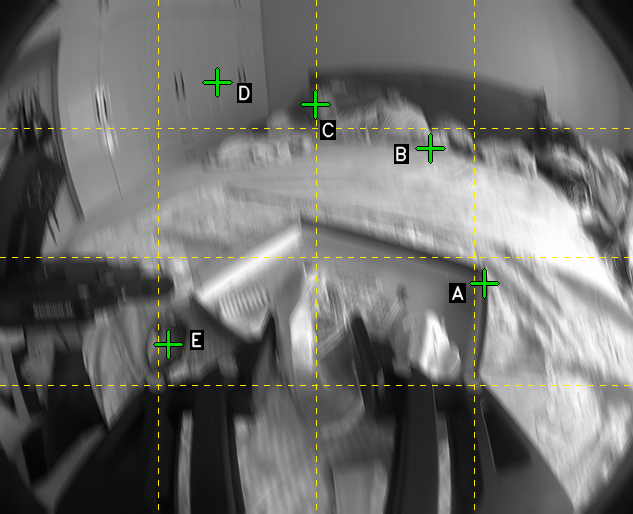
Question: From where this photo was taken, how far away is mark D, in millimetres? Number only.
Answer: 1864

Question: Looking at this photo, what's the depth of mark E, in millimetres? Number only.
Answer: 238

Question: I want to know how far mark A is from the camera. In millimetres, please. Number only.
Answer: 241

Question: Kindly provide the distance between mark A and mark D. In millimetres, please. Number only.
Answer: 2751

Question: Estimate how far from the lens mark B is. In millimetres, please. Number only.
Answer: 1193

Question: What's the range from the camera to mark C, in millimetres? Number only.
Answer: 1215

